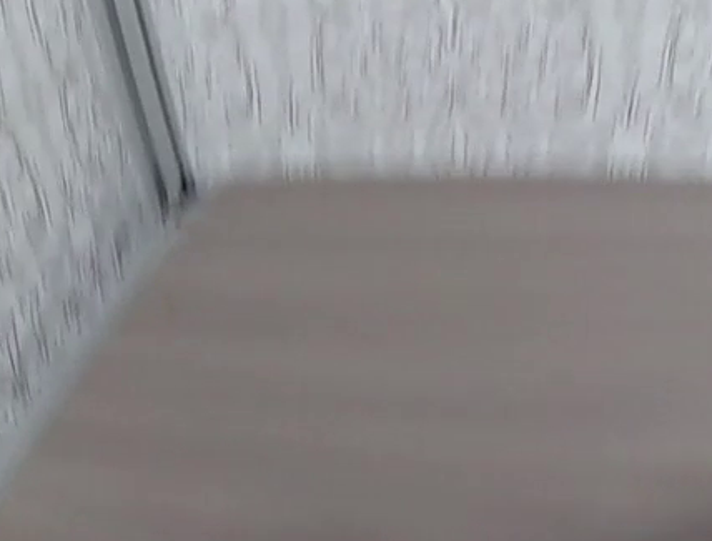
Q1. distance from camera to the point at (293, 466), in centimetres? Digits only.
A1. 28.5

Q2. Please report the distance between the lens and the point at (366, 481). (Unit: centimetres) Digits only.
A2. 27.5

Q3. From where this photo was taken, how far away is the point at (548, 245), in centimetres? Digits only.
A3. 39.4

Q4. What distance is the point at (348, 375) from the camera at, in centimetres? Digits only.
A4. 32.8

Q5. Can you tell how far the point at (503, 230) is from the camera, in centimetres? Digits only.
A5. 41.3

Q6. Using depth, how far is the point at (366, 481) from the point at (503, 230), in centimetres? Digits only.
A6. 19.5

